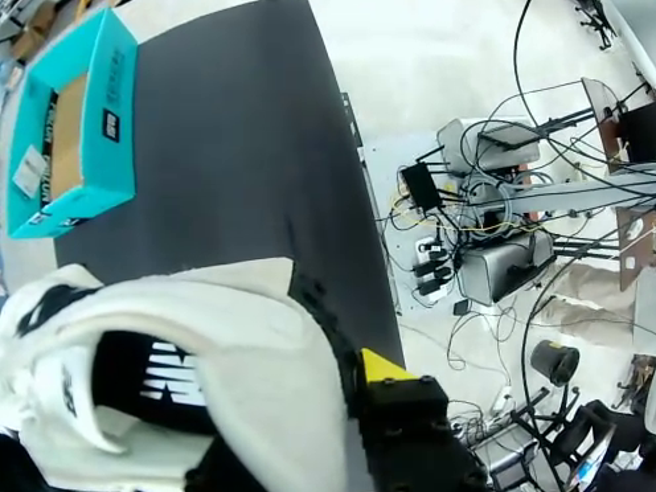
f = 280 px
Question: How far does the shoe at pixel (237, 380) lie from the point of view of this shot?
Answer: About 6.7 centimetres from the camera.

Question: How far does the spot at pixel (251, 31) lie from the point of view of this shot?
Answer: About 43.2 centimetres from the camera.

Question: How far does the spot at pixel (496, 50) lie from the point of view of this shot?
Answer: About 126.9 centimetres from the camera.

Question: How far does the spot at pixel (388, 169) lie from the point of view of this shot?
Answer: About 116.1 centimetres from the camera.

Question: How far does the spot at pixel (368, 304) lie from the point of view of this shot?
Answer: About 47.2 centimetres from the camera.

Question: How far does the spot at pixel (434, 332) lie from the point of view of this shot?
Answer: About 129.0 centimetres from the camera.

